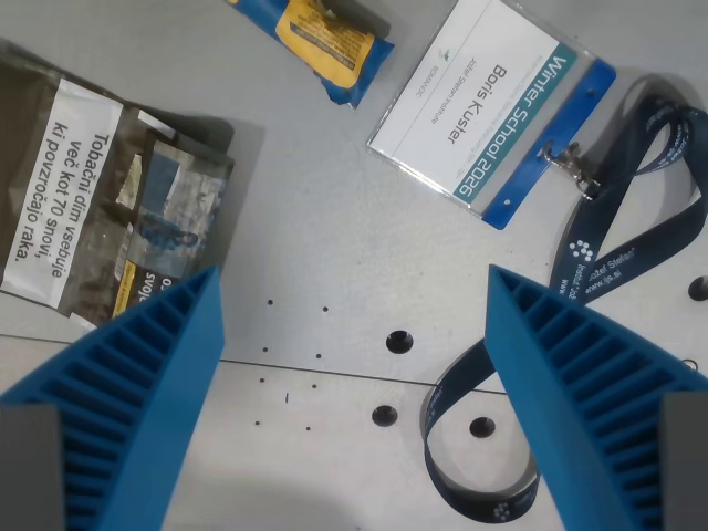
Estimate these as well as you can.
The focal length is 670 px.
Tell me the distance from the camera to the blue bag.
13.3 in
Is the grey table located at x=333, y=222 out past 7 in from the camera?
Yes
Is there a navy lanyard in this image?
Yes
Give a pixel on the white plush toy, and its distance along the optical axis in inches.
I can't tell, because I don't see any white plush toy.
